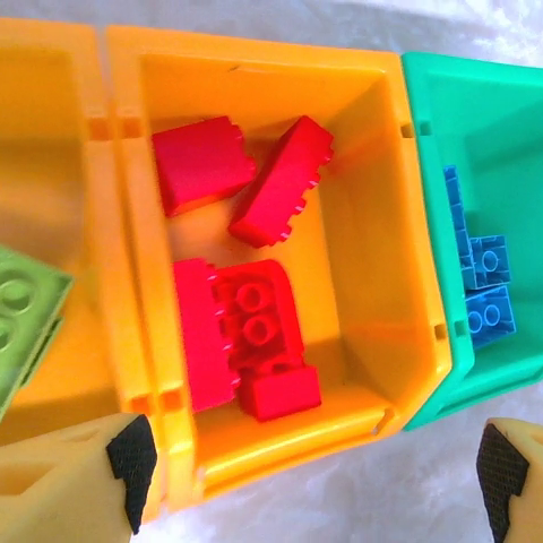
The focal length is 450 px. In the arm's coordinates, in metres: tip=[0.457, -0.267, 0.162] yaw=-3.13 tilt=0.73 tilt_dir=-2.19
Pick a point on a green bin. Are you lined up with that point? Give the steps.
Green bin: at (533, 170)
Going straight down, the gripper lands at: (195, 382)
Error right in the picture ≈ 0.193 m
Error up in the picture ≈ 0.118 m
Picture right, in the arm's axes = (cos(yaw), sin(yaw)) = (cos(-3.13), sin(-3.13)) = (-1.000, -0.012)
Picture up, in the arm's axes = (-sin(yaw), cos(yaw)) = (0.012, -1.000)
Move = error right × picture right + error up × picture up = 0.193 × (-1.000, -0.012) + 0.118 × (0.012, -1.000) = (-0.192, -0.120) m
Target = tip + move = (0.457, -0.267) + (-0.192, -0.120) = (0.265, -0.387) m
Length of the move = √((-0.192)² + (-0.120)²) = 0.226 m
Lined up (within 0.02 m)? 0.226 ≥ 0.02, so no
